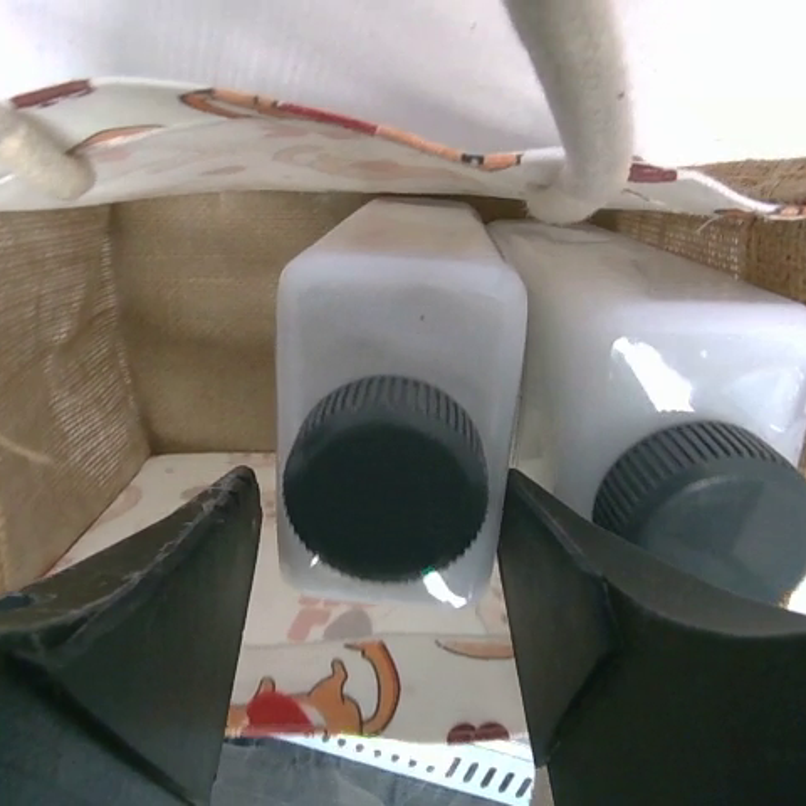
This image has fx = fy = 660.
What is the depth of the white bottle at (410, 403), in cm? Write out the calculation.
Actual span ≈ 4.4 cm
Opposite edges: (279, 403), (516, 403)
Span in pixels = 516 - 279 = 237 px
Distance = focal length × actual span / span in pixels = 660 × 4.4 / 237 = 12.3 cm
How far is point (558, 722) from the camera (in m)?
0.097
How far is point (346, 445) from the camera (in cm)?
10.5
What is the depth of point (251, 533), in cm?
13.8
